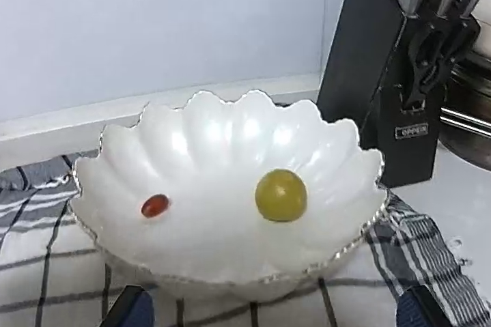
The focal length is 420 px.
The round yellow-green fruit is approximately 2 inches in width.
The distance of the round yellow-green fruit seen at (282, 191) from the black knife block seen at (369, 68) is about 6 inches.
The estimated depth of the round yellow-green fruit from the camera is 15 inches.
